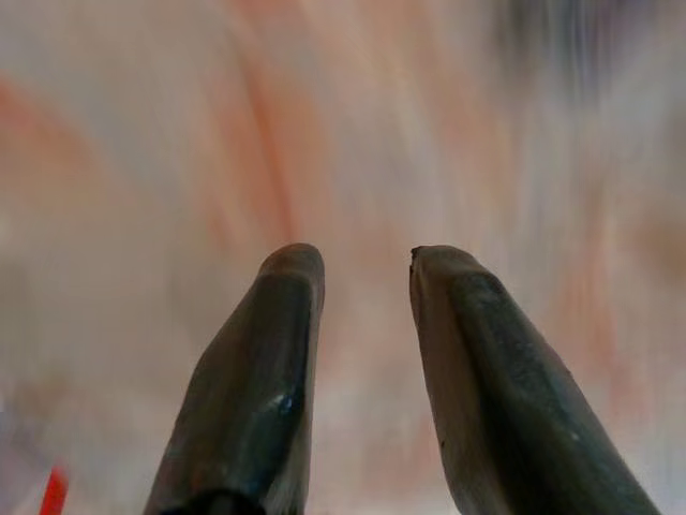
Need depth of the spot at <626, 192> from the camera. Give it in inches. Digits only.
7.3
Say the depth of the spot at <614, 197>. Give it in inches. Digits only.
7.3
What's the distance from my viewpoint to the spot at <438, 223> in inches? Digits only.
6.8
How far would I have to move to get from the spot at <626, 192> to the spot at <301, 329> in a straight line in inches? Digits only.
7.1
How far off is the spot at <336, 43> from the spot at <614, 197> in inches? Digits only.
5.6
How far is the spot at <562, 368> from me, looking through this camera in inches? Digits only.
2.4
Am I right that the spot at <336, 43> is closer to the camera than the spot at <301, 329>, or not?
nope
